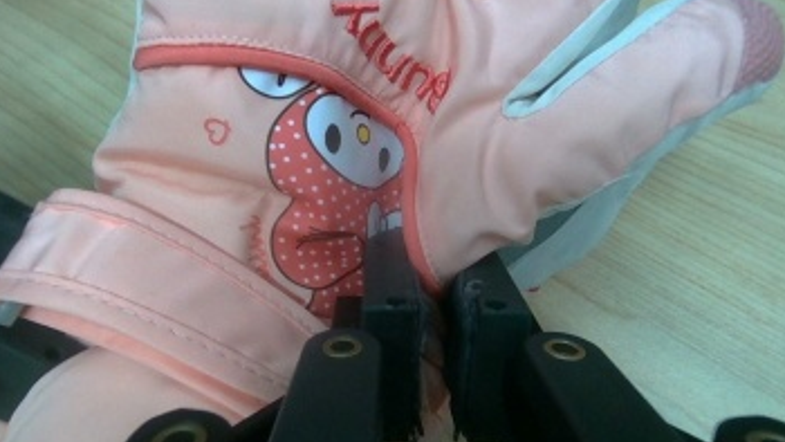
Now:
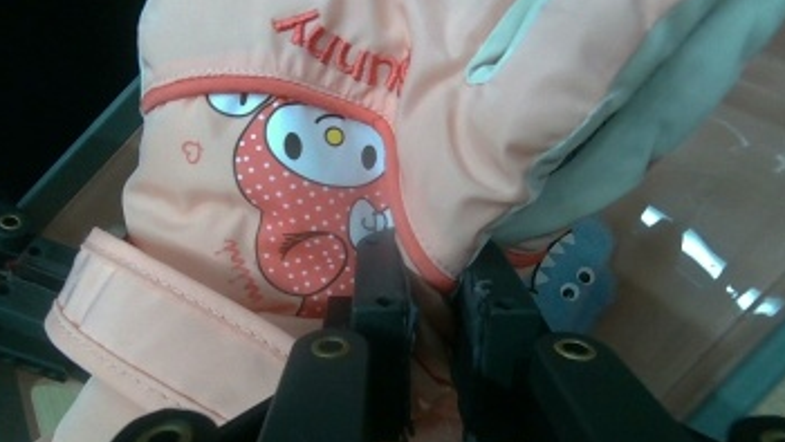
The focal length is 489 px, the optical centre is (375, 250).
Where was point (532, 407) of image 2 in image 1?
on the gripper
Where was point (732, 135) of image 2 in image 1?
out of view
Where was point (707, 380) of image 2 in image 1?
out of view
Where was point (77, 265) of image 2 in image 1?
moved
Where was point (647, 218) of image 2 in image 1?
out of view
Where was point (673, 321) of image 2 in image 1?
out of view
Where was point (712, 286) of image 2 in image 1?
out of view
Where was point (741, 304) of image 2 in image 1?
out of view
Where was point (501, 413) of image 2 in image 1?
on the gripper
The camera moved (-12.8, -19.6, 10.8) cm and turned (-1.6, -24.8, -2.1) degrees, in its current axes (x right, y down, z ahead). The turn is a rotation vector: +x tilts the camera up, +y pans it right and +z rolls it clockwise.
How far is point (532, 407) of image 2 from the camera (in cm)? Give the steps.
Match in image 1: it moves with the camera, so can't triangulate
Depth ≈ 7.1 cm
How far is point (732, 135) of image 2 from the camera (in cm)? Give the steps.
Match in image 1: out of view, so can't triangulate
Depth ≈ 16.6 cm
